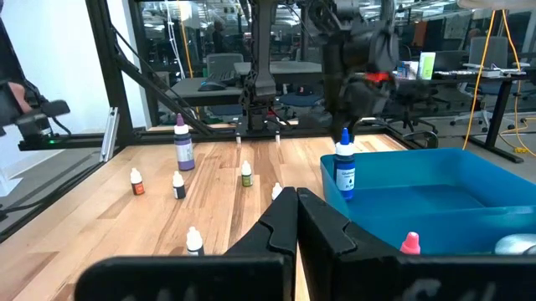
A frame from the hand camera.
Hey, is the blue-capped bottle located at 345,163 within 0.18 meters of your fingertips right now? no
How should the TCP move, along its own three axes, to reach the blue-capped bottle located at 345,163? right: 0.109 meters, down: 0.112 meters, forward: 0.299 meters
